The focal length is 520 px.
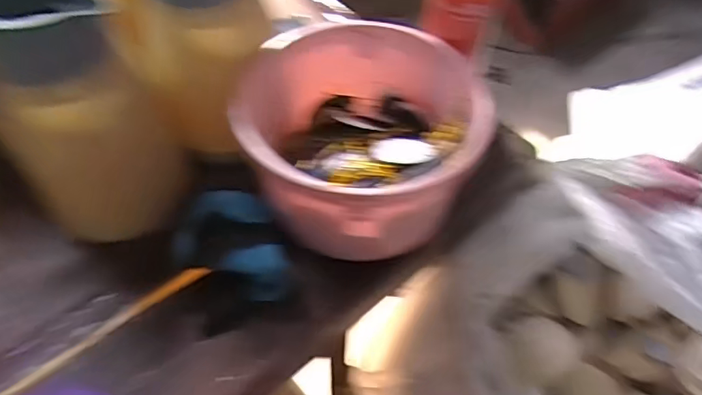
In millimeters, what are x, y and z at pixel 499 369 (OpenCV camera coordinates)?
(138, 160, 482)

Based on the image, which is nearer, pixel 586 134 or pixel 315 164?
pixel 315 164

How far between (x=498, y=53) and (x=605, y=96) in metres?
0.682

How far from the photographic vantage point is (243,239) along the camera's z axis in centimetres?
50.9

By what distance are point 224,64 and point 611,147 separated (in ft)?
4.371

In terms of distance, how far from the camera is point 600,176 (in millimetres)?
593

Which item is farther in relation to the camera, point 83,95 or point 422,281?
point 422,281

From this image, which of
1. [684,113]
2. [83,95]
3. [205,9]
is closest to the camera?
[83,95]

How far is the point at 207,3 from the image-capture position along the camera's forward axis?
471mm

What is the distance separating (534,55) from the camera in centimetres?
209.7

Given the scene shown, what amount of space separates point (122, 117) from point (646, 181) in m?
0.544

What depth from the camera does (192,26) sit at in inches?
18.21

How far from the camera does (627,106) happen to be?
1.497 meters

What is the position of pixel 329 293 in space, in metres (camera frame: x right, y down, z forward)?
(-0.021, 0.091, 0.493)

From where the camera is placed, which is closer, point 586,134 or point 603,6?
point 586,134

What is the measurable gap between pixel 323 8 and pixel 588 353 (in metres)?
0.604

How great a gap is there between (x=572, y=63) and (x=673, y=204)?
165.9 cm

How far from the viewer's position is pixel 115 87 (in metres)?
0.427

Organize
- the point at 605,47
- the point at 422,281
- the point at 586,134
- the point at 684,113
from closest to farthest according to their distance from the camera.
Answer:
1. the point at 422,281
2. the point at 684,113
3. the point at 586,134
4. the point at 605,47

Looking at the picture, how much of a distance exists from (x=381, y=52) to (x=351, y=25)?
0.043 meters

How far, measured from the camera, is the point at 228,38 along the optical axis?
0.476 meters

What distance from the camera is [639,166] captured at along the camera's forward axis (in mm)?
580

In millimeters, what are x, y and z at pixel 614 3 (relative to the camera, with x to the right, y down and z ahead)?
(1155, -848, 2207)
